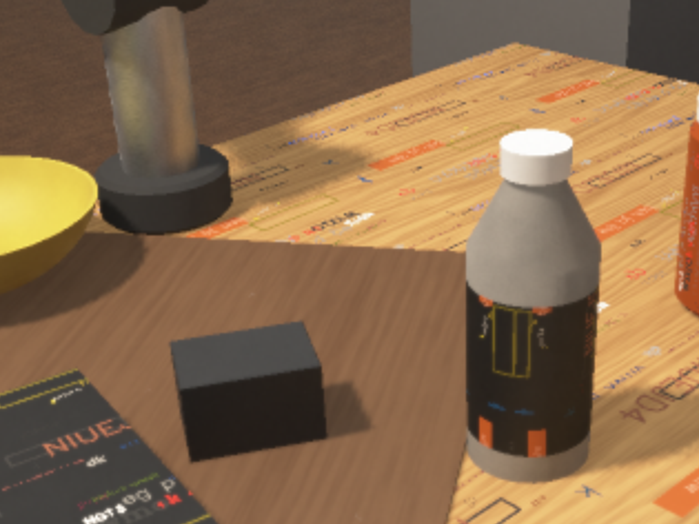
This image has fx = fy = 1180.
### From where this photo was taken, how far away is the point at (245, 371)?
21.8 inches

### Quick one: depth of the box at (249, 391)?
21.8 inches

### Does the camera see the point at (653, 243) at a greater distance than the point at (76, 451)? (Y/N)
Y

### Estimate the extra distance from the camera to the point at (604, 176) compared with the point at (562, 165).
14.8 inches

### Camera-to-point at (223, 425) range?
22.0 inches

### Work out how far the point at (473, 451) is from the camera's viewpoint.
21.8 inches

